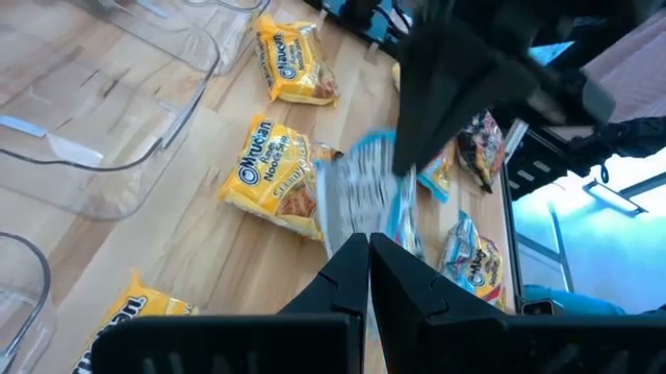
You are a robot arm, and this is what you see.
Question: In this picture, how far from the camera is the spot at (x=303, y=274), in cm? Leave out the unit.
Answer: 35.0

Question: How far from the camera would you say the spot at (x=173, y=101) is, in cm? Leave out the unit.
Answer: 37.5

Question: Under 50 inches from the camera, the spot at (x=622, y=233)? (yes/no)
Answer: no

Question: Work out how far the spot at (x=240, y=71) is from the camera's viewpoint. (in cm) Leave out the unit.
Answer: 44.5

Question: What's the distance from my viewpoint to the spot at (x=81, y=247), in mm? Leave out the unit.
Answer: 270

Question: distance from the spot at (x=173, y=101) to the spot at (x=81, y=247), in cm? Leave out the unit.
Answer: 18.2

